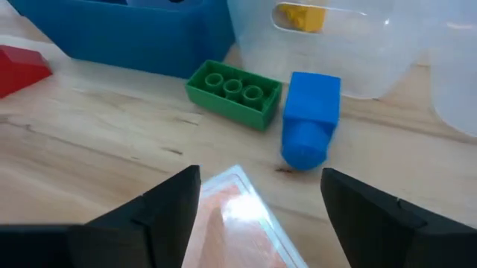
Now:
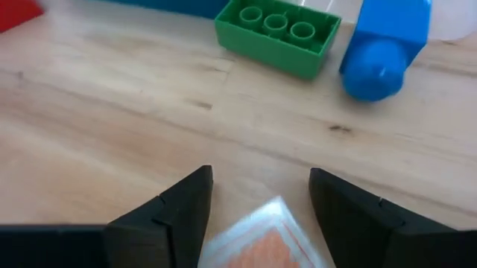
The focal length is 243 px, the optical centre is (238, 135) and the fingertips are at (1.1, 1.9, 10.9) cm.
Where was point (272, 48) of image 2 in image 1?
[229, 108]
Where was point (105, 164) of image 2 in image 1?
[92, 202]
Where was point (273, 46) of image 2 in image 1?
[230, 106]
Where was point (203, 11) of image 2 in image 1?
[178, 73]
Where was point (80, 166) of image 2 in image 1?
[71, 204]
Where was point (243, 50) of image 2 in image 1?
[209, 107]
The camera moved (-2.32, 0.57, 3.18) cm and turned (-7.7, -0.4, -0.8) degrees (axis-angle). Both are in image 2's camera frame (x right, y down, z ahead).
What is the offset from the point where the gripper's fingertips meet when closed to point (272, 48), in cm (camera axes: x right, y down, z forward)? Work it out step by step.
Same point in image 1: (229, 108)
Lens distortion: small
Without the rotation = (229, 108) rotated by (7.7, 0.4, 0.8) degrees = (231, 74)
Shift in x = 231 - 272 = -41 px
Pixels from centre = 231 - 238 = -7 px
Depth = (focal length * move right - pixels from centre * move ahead) / shift = (243 * (-2.32) - (-7) * 3.18) / (-41) = (-563.76 - (-22.26)) / (-41) = -541.5 / (-41) = 13.2 cm
Right of the camera = (x - centre x) * depth / focal length = (272 - 238) * 13.2 / 243 = 1.8 cm
Down from the camera = (y - centre y) * depth / focal length = (48 - 135) * 13.2 / 243 = -4.7 cm
Offset = (right, down, depth) - fingertips = (1.8, -4.7, 13.2) - (1.1, 1.9, 10.9) = (0.7, -6.6, 2.3) cm
Between the fingers? no
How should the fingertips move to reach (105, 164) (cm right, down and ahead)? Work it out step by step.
Same point in image 1: (92, 202)
Lens distortion: small
Without the rotation = (92, 202) rotated by (7.7, 0.4, 0.8) degrees = (97, 166)
Shift in x = 97 - 105 = -8 px, too small to triangulate
Estimated depth ≈ 13.0 cm
Right of the camera = (x - centre x) * depth / focal length = (105 - 238) * 13.0 / 243 = -7.1 cm
Down from the camera = (y - centre y) * depth / focal length = (164 - 135) * 13.0 / 243 = 1.6 cm
Offset = (right, down, depth) - fingertips = (-7.1, 1.6, 13.0) - (1.1, 1.9, 10.9) = (-8.2, -0.3, 2.1) cm
Between the fingers? no
